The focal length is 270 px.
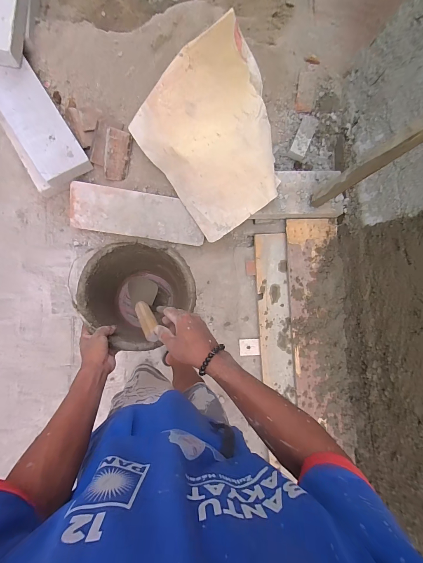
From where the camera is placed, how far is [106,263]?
1.994 feet

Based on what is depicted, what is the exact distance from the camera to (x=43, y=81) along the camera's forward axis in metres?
1.068

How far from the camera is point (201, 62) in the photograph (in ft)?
3.018

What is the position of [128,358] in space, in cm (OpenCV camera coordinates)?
(-36.4, 33.7, 117.1)

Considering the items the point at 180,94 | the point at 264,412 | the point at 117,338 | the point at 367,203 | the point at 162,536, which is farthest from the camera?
the point at 367,203

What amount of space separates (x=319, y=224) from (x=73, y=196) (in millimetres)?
1052

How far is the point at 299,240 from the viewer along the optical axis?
1185 millimetres

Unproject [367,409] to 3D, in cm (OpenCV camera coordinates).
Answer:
(62.2, 51.1, 106.8)

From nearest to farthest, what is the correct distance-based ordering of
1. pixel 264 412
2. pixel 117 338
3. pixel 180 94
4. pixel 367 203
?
1. pixel 264 412
2. pixel 117 338
3. pixel 180 94
4. pixel 367 203

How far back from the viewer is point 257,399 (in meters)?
0.388

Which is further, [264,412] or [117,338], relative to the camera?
[117,338]

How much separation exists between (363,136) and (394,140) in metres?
0.352

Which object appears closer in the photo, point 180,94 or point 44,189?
point 180,94

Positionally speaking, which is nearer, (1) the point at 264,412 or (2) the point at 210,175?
(1) the point at 264,412

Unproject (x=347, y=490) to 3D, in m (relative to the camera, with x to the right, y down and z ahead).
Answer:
(0.152, 0.234, 0.298)

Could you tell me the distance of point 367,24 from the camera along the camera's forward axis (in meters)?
1.288

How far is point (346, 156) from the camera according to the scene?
115.3 cm

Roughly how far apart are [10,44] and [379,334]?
5.621 ft

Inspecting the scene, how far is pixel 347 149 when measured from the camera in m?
1.150

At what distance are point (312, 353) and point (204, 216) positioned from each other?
75.9 cm

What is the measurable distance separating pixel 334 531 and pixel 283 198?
3.617 feet

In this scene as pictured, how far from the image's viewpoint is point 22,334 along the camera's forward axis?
107.7 centimetres

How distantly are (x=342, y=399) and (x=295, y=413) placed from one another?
93.0 cm
